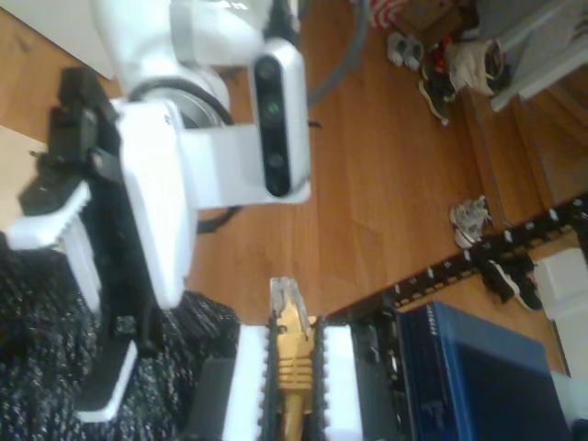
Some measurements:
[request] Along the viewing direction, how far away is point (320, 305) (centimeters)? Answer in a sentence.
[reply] Point (320, 305) sits 211.0 centimeters from the camera.
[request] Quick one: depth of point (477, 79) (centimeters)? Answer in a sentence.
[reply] Point (477, 79) has a depth from the camera of 384.5 centimeters.
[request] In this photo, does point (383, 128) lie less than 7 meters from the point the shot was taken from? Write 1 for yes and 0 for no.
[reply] 1
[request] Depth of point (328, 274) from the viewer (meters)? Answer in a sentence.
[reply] The camera is separated from point (328, 274) by 2.220 meters.
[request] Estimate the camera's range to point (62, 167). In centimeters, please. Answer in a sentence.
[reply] Along the camera's viewing axis, point (62, 167) is 24.1 centimeters out.
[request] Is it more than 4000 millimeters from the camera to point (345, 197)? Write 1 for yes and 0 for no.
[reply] 0
